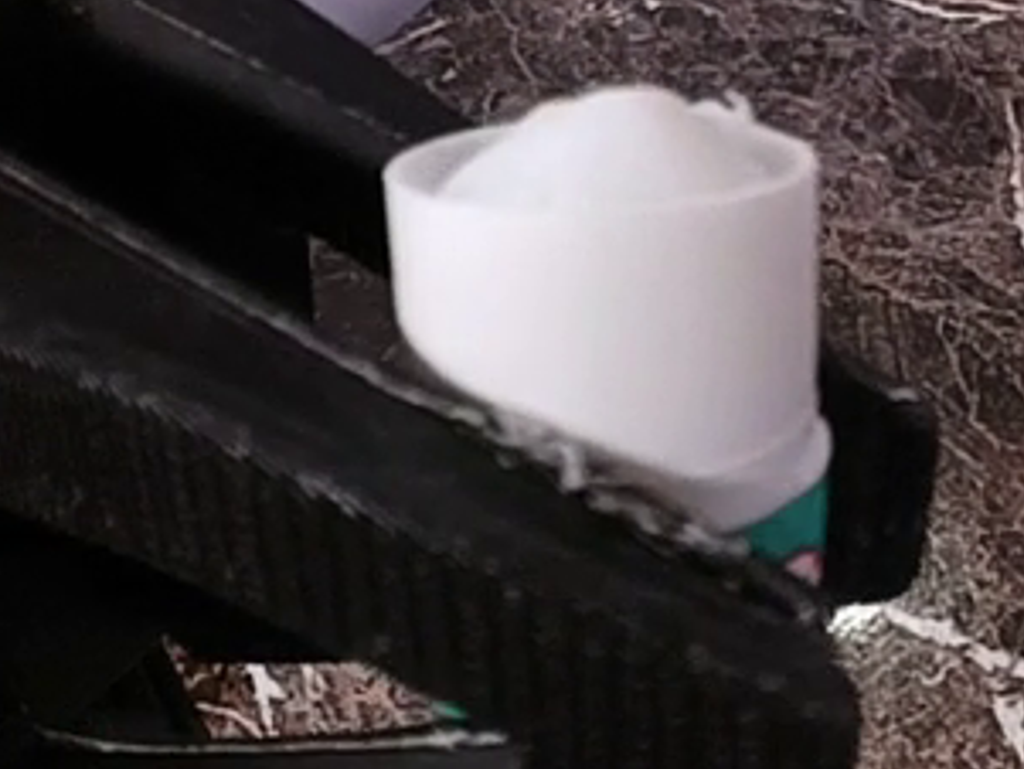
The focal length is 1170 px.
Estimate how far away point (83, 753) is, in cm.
7.1
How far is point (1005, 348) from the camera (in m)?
0.367
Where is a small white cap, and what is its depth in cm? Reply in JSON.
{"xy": [607, 260], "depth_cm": 5.1}
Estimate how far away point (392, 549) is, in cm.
4.9
